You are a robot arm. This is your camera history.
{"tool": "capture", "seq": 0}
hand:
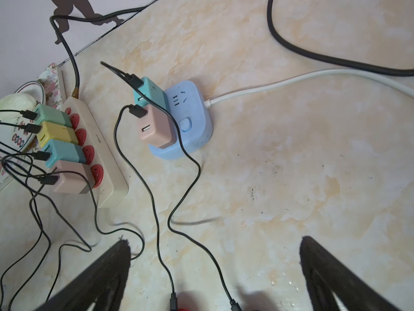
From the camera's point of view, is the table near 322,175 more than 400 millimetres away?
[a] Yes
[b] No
[b] No
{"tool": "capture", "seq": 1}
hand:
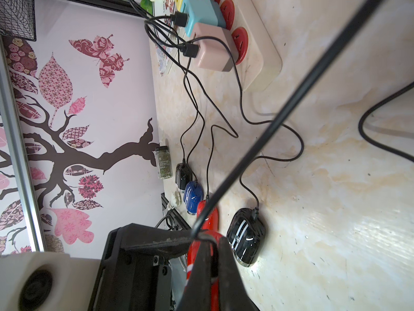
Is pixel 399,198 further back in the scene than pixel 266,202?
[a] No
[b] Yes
[a] No
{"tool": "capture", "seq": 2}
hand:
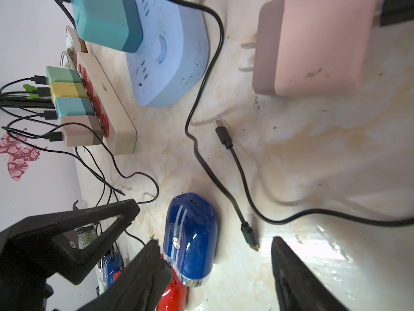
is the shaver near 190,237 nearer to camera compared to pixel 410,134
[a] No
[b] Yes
[a] No
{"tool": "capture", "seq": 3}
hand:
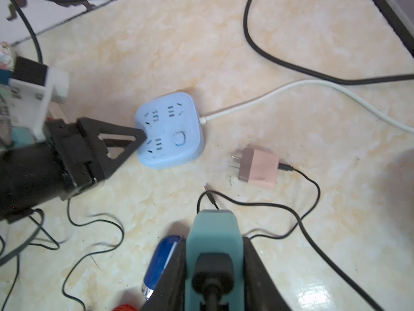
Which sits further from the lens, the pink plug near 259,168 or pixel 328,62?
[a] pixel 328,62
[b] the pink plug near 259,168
[a] pixel 328,62
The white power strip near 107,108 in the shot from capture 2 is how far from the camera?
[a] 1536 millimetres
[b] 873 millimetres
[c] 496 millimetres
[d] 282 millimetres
[d] 282 millimetres
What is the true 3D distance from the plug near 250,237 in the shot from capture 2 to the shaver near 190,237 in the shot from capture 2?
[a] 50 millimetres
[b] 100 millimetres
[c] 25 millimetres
[a] 50 millimetres
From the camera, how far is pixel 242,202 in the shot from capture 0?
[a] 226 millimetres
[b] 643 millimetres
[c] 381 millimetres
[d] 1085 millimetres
[a] 226 millimetres
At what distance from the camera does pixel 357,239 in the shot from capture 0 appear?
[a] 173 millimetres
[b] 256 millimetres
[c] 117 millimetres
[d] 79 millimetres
[a] 173 millimetres
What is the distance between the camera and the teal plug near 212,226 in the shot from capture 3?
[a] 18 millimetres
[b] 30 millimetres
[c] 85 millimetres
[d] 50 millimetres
[c] 85 millimetres
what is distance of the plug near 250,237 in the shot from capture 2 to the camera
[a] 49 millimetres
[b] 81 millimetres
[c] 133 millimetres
[c] 133 millimetres
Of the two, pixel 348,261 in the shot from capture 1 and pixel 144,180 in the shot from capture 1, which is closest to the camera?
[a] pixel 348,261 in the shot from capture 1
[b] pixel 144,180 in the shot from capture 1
[a] pixel 348,261 in the shot from capture 1
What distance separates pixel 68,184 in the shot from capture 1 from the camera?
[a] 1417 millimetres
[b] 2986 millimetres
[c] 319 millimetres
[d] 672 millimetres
[d] 672 millimetres
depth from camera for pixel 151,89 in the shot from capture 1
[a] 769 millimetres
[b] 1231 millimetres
[a] 769 millimetres
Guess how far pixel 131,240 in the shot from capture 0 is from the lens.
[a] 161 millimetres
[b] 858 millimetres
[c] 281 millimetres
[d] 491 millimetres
[c] 281 millimetres
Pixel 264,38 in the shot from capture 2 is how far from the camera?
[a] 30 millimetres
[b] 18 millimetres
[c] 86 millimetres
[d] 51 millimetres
[c] 86 millimetres
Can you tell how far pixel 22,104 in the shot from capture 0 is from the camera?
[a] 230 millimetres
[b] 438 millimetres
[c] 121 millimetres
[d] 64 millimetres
[b] 438 millimetres
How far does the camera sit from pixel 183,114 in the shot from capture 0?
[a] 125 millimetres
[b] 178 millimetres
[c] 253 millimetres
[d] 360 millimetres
[c] 253 millimetres
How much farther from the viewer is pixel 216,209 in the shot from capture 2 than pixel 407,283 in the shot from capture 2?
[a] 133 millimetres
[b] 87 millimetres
[b] 87 millimetres
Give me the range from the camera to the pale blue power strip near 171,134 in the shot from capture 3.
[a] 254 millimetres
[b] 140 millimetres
[a] 254 millimetres
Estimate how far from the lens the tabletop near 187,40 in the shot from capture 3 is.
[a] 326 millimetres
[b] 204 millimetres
[a] 326 millimetres
